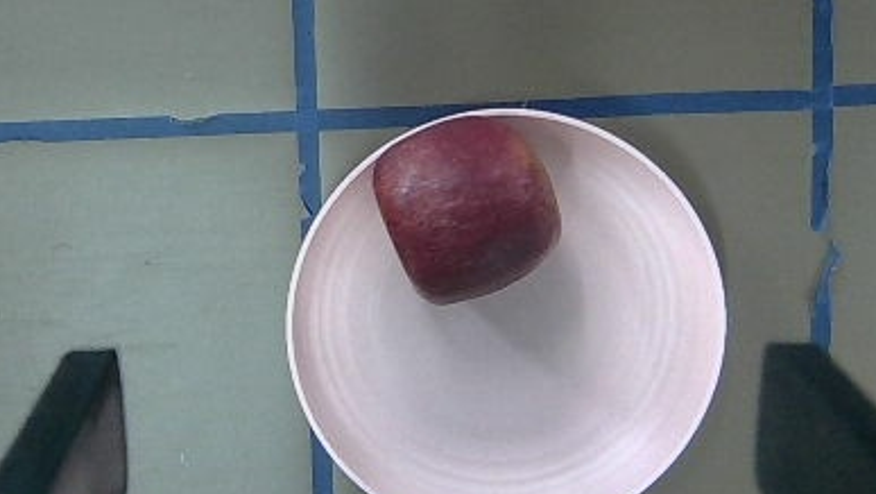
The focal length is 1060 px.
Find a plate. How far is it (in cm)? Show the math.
Position in the image: (517, 411)
Opposite edges: (288, 324), (725, 324)
Apparent size = 725 - 288 = 437 px
Real size ≈ 19.7 cm
Depth = focal length * real size / apparent size = 1060 * 19.7 / 437 = 47.8 cm
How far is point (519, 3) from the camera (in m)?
0.490
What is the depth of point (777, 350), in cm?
14.1
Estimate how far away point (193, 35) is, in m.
0.491
